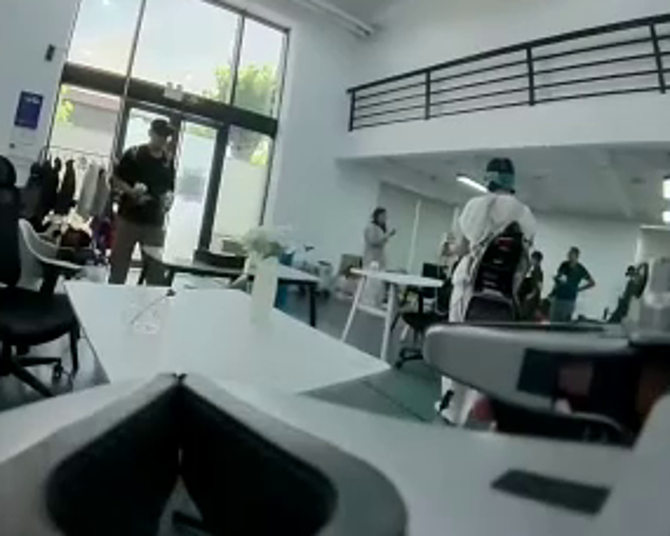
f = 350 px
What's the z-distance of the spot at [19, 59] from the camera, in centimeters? 254
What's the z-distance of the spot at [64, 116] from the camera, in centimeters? 324
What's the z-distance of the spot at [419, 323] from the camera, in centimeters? 332
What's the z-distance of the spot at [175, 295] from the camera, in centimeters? 111
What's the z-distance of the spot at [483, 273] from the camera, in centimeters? 237
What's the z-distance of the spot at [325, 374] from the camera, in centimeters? 82
